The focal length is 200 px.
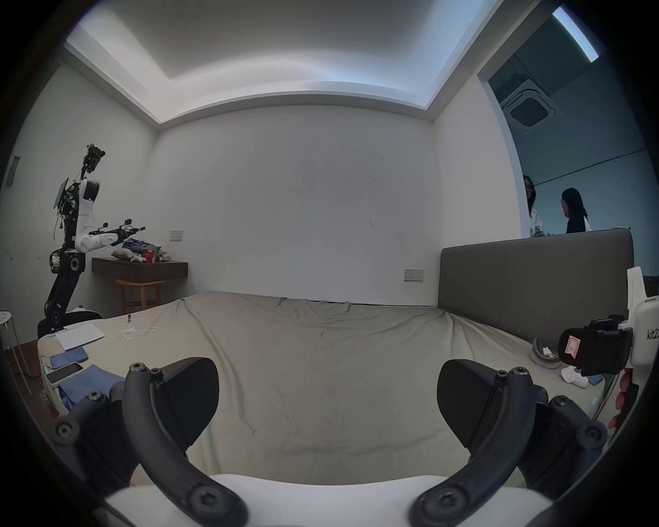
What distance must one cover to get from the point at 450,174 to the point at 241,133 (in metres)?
1.960

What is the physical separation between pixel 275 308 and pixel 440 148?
1993 mm

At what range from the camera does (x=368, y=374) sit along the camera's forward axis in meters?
0.512

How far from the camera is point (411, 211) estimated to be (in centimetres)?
151.3

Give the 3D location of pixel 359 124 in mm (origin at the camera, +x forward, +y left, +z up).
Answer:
(1497, -275, 1299)

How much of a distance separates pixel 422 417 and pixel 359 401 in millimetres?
154

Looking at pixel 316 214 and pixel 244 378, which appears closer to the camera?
pixel 244 378

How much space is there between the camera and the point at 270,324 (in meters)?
0.900

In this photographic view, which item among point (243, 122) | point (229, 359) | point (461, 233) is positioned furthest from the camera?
point (243, 122)

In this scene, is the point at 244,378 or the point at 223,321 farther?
the point at 223,321

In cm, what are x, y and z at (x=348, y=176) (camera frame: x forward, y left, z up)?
(150.5, -15.4, 72.4)

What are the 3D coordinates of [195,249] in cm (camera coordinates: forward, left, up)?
(148.9, 120.6, 13.5)

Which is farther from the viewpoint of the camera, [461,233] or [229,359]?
[461,233]

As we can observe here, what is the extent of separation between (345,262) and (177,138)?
232.3cm

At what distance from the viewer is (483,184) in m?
0.980

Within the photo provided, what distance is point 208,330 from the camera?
0.686 m

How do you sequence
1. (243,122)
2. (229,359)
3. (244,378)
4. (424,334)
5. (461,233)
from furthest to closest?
1. (243,122)
2. (461,233)
3. (424,334)
4. (229,359)
5. (244,378)

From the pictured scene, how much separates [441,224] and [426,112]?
3.803 feet

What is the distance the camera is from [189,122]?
4.806 feet

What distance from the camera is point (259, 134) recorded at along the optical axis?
1.488 m

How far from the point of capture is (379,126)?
1496 mm

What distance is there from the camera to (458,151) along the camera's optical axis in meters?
1.202

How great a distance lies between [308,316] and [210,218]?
1.229m
